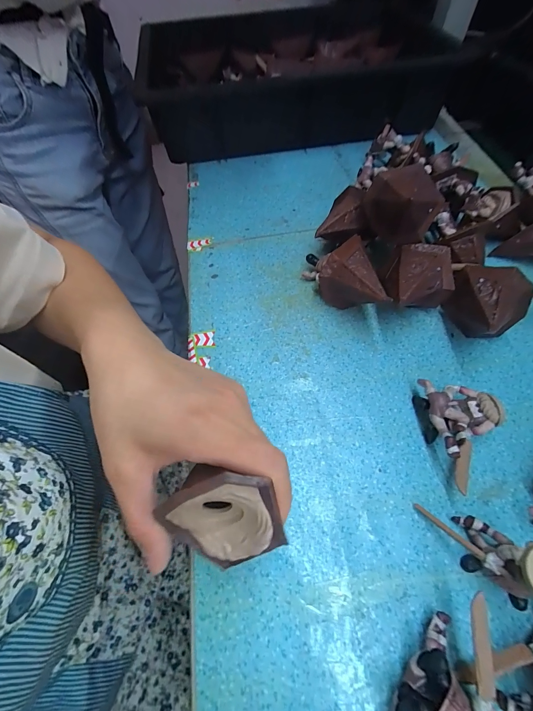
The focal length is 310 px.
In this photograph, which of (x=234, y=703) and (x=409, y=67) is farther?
(x=409, y=67)

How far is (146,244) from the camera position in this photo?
0.760m

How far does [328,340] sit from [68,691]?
362 mm

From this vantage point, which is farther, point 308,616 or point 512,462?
point 512,462

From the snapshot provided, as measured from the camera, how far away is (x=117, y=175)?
0.594m

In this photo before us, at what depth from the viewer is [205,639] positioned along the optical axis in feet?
0.638

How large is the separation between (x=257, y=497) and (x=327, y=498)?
0.096 metres

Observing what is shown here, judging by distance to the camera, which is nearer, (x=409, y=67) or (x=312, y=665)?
(x=312, y=665)

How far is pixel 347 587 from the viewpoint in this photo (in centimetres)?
20.5

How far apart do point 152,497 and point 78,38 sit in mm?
591

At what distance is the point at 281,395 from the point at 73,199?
1.597ft

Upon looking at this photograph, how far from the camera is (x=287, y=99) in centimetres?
42.5

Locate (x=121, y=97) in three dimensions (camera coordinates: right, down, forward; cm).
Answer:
(-24.4, -43.3, 52.4)

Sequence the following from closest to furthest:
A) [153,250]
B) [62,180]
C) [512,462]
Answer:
[512,462]
[62,180]
[153,250]

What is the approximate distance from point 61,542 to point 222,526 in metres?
0.093

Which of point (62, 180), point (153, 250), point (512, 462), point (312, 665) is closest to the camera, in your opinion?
point (312, 665)

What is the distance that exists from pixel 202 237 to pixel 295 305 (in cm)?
15.4

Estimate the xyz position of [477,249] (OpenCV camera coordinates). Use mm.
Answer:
(213, -107, 316)

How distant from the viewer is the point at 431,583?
205 millimetres

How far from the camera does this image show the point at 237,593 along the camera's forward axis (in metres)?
0.205

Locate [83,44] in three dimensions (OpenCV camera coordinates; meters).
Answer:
(-0.253, -0.430, 0.431)

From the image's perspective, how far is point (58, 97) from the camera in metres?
0.430

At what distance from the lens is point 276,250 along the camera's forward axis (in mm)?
367
